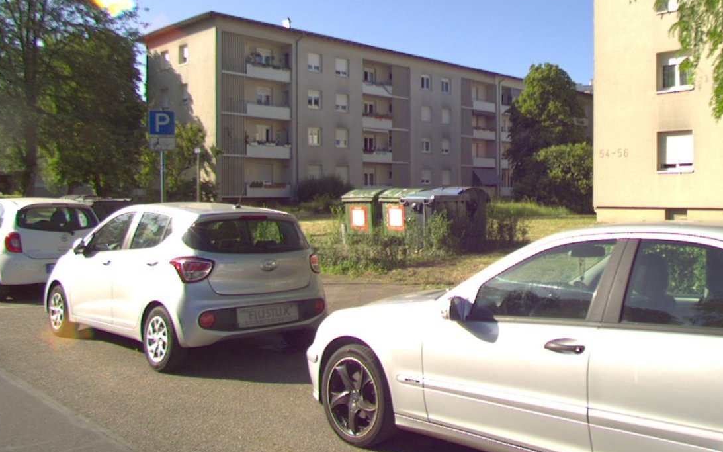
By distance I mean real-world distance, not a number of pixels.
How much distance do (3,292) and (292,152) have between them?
39.4m

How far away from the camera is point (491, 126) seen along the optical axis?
214 feet

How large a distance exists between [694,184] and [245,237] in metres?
18.2

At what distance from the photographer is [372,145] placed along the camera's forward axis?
56.7 metres

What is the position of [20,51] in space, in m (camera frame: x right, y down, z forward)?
(-19.97, -10.13, 41.83)

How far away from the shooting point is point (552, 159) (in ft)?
135

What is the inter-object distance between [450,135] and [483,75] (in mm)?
7676

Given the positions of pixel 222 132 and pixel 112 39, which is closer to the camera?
pixel 112 39

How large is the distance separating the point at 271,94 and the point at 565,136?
22956mm

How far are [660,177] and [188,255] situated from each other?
1989 cm

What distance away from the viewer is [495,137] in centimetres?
6502

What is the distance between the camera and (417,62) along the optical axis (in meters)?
57.5

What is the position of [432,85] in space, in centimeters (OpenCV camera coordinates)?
(650, -1240, 5886)

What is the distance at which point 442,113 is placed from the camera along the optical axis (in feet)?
197

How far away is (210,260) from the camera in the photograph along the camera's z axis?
20.0ft

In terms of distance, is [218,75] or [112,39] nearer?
[112,39]

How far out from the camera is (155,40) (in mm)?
52019

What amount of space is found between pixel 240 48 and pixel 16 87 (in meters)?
15.0

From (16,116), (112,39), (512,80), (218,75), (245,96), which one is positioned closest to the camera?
(16,116)

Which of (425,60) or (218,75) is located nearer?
(218,75)

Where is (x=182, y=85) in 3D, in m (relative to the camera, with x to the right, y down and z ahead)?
(-12.60, -9.80, 48.97)

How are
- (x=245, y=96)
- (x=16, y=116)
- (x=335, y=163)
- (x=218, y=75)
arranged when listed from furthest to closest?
1. (x=335, y=163)
2. (x=245, y=96)
3. (x=218, y=75)
4. (x=16, y=116)

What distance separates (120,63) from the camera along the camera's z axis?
41.8 metres
